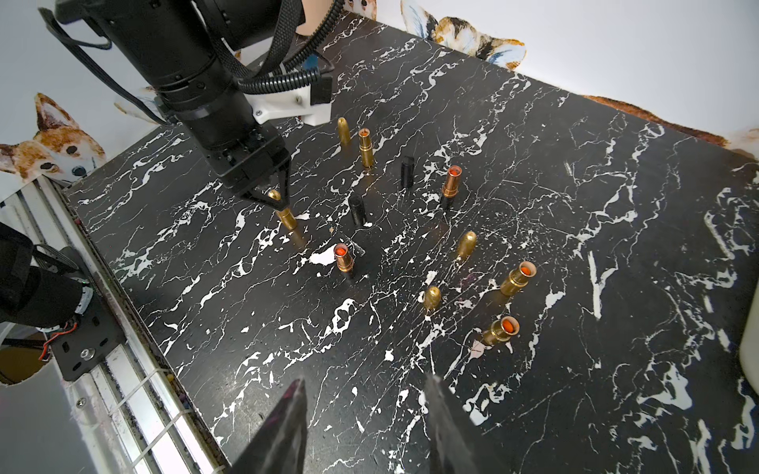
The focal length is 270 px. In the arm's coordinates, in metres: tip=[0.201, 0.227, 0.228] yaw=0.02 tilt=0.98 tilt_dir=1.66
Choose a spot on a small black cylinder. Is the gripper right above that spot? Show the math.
Small black cylinder: at (354, 201)
Where the gripper would land: (390, 397)
Error right in the picture ≈ -0.040 m
Error up in the picture ≈ 0.215 m
Picture right, in the arm's axes = (cos(yaw), sin(yaw)) = (cos(0.02), sin(0.02)) = (1.000, 0.020)
Picture up, in the arm's axes = (-sin(yaw), cos(yaw)) = (-0.020, 1.000)
Move = error right · picture right + error up · picture up = -0.040 · (1.000, 0.020) + 0.215 · (-0.020, 1.000) = (-0.044, 0.214) m
New position = tip + move = (0.201, 0.227) + (-0.044, 0.214) = (0.157, 0.441) m
Distance to move = √((-0.044)² + 0.214²) = 0.218 m
Lined up (within 0.02 m)? 0.218 ≥ 0.02, so no
